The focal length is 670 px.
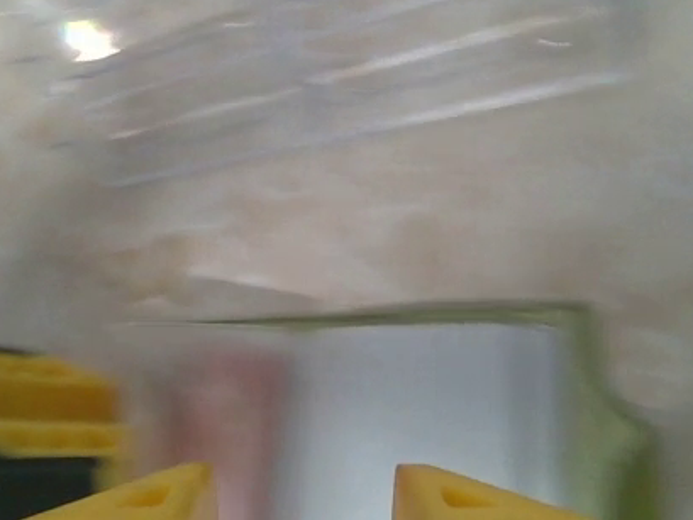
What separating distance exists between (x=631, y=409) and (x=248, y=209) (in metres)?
0.136

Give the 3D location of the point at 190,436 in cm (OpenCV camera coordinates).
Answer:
(-5.3, 6.0, 22.4)

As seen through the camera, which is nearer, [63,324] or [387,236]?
[387,236]

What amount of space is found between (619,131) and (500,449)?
0.090 m

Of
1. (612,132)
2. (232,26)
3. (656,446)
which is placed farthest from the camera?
(232,26)

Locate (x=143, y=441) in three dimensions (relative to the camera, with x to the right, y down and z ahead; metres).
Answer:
(-0.072, 0.064, 0.234)

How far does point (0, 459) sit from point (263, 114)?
142 millimetres

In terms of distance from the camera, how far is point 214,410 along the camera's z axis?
0.222 metres

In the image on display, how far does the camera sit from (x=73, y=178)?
0.932 feet

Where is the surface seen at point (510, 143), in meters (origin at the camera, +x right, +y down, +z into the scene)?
(0.047, -0.034, 0.196)

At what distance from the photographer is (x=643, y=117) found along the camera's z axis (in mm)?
180

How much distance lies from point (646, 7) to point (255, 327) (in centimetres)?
15.0

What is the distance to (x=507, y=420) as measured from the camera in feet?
0.586

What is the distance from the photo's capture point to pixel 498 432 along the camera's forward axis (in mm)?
179

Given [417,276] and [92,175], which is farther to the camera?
[92,175]

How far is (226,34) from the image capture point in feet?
0.852

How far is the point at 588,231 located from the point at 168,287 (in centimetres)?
14.6

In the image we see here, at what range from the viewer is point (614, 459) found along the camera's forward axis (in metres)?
0.165

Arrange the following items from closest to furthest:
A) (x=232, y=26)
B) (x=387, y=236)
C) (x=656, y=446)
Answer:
1. (x=656, y=446)
2. (x=387, y=236)
3. (x=232, y=26)

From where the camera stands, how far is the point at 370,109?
22.1 cm

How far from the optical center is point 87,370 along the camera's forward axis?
25.4cm

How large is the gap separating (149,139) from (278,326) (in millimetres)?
104

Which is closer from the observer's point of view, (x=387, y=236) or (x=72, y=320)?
(x=387, y=236)
